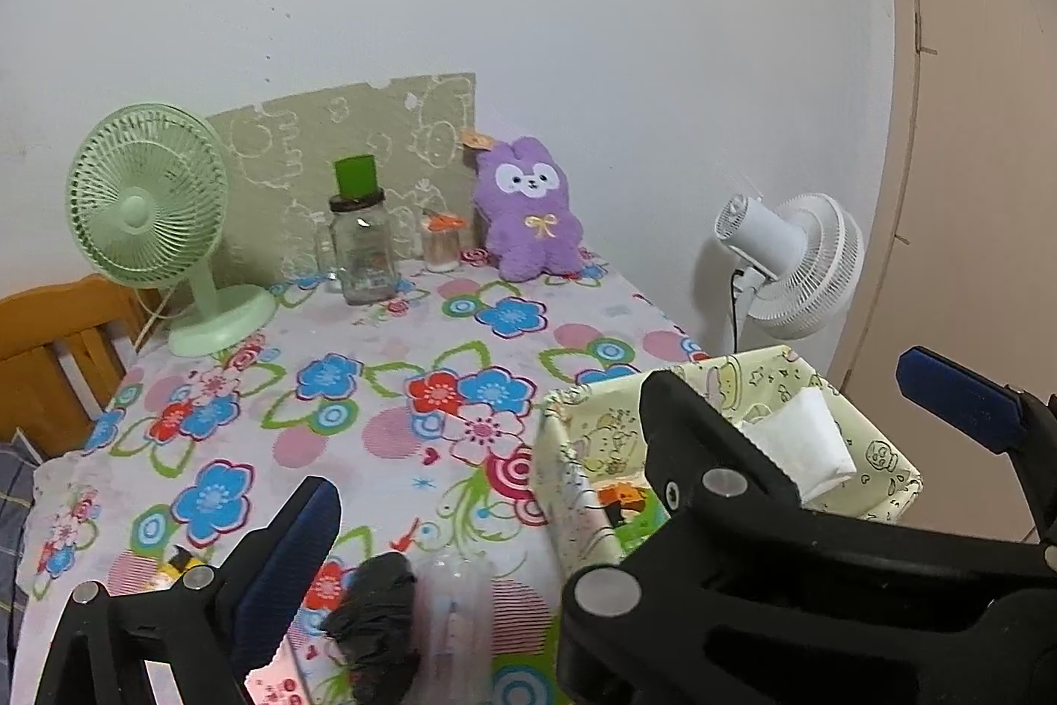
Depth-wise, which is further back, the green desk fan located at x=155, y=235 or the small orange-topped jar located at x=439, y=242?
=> The small orange-topped jar
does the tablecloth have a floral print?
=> yes, it does
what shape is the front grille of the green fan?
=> round
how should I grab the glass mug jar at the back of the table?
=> gently, by the handle or body
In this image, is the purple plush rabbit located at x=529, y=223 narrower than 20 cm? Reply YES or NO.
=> YES
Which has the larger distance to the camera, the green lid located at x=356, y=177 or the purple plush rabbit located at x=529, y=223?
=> The purple plush rabbit
